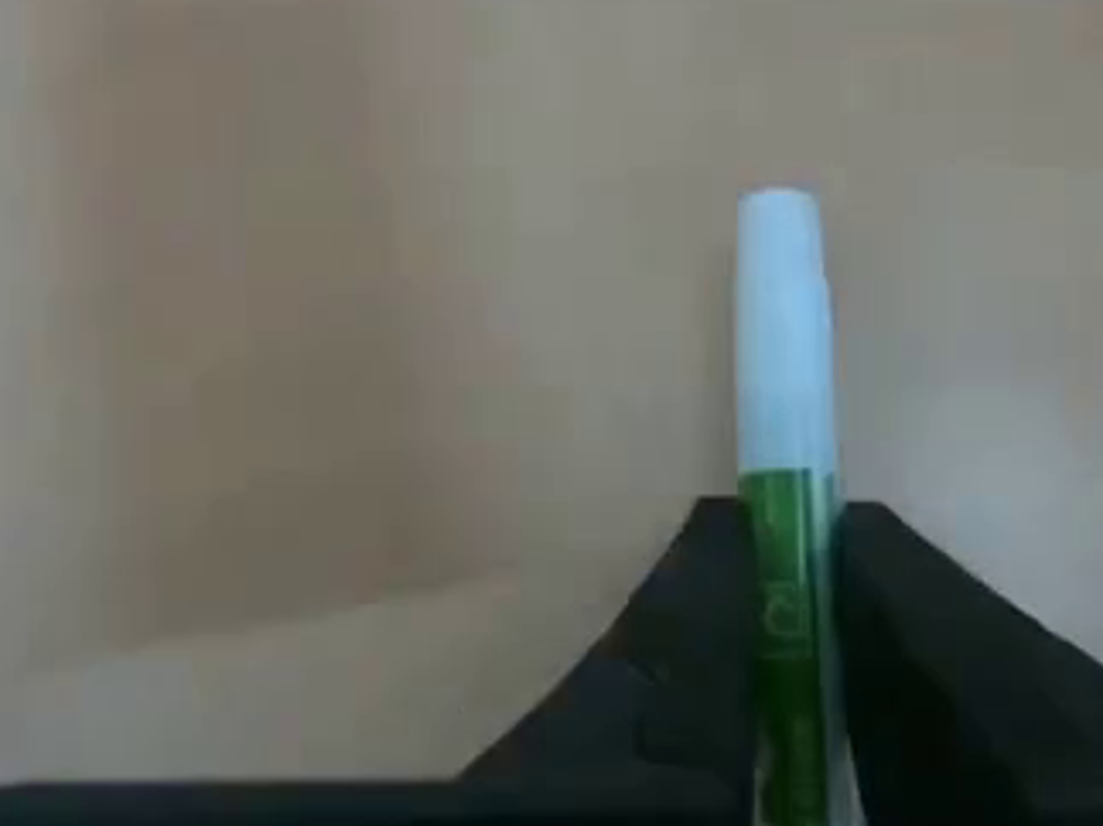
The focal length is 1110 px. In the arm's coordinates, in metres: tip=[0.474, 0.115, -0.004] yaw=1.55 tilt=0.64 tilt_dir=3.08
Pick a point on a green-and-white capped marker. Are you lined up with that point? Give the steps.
Green-and-white capped marker: pixel (780, 469)
Going straight down, the gripper lands at: (786, 546)
Gap right in the image ≈ -0.003 m
Gap up in the image ≈ 0.005 m
Image right, in the arm's axes = (cos(yaw), sin(yaw)) = (cos(1.55), sin(1.55)) = (0.021, 1.000)
Image up, in the arm's axes = (-sin(yaw), cos(yaw)) = (-1.000, 0.021)
Move = gap right · image right + gap up · image up = -0.003 · (0.021, 1.000) + 0.005 · (-1.000, 0.021) = (-0.005, -0.003) m
New position = tip + move = (0.474, 0.115) + (-0.005, -0.003) = (0.469, 0.112) m
Length of the move = √((-0.005)² + (-0.003)²) = 0.006 m
Lined up (within 0.02 m)? 0.006 < 0.02, so yes
